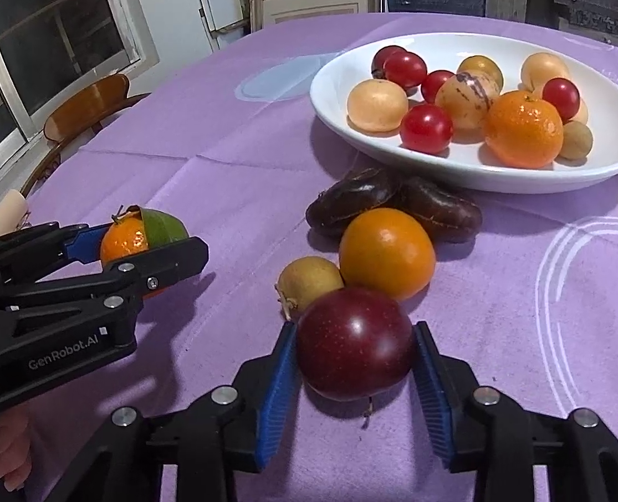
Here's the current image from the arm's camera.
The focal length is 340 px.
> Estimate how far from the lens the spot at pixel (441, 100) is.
183 mm
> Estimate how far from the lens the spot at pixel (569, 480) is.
43 mm
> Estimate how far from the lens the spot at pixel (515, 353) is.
113 mm
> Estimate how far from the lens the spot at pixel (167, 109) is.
404 mm
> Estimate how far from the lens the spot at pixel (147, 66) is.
1137 mm
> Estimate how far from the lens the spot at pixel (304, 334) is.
107 mm
